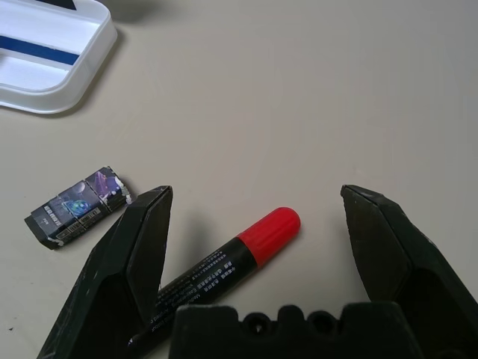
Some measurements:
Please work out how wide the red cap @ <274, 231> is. The red cap @ <274, 231>: about 16 millimeters.
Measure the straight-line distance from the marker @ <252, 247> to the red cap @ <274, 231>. Best guess: 14 millimeters.
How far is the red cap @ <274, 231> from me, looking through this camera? Roughly 140 millimeters from the viewpoint.
